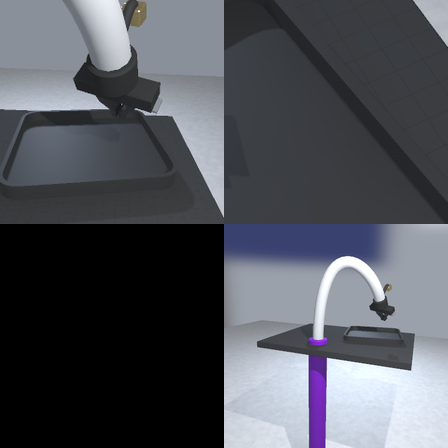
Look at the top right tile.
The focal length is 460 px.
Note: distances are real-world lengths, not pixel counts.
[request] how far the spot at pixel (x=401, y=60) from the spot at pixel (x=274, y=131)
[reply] Roughly 0.095 m in a straight line.
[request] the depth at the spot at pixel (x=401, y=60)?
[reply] The spot at pixel (x=401, y=60) sits about 0.304 m away.
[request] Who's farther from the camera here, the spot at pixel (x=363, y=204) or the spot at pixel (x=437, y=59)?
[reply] Looks like the spot at pixel (x=437, y=59).
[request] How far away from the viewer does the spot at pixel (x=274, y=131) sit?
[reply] 0.279 m or so.
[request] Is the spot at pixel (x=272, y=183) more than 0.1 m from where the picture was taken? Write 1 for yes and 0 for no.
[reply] 1
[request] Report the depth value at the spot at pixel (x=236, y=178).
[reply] Maybe 0.264 m.
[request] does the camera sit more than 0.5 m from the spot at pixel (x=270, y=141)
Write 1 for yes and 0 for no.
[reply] 0
